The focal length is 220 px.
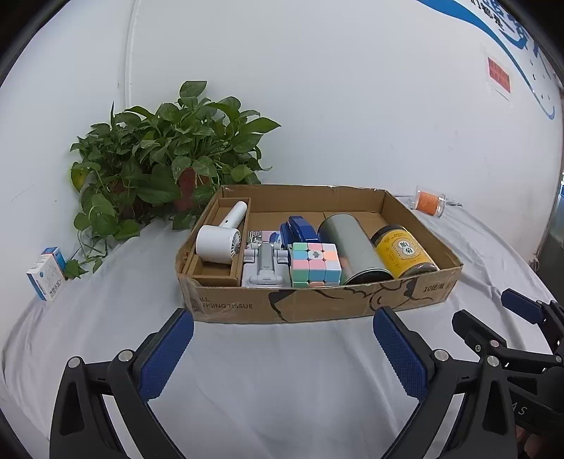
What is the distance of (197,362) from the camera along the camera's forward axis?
212 millimetres

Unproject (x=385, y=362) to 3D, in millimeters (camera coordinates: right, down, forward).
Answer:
(124, 148, 213)

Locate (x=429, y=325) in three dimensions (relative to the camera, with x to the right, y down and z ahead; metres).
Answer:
(0.214, 0.123, 0.246)

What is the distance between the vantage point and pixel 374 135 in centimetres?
61.1

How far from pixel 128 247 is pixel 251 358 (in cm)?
39.0

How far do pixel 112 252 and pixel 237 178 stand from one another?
365mm

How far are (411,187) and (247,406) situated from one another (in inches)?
33.11

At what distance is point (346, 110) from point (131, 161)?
2.090 ft

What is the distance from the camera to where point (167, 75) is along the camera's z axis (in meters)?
0.47

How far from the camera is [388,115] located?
574 millimetres

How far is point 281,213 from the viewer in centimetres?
55.2

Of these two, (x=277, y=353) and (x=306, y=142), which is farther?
(x=306, y=142)

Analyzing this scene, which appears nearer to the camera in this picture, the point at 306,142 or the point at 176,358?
the point at 176,358

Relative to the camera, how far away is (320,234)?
13.49 inches

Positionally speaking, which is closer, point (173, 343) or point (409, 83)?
point (173, 343)

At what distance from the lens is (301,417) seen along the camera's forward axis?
0.16 m

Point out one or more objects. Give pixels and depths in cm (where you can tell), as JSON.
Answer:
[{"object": "small blue-white carton", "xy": [46, 273]}, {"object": "shallow cardboard box", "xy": [317, 303], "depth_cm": 24.9}, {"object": "silver tin", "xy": [352, 247], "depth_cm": 28.2}, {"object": "potted green plant", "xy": [169, 165]}, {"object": "grey gadget", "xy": [264, 265], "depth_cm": 27.4}, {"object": "pastel puzzle cube", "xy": [315, 263], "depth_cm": 23.9}]

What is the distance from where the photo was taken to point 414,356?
0.06m
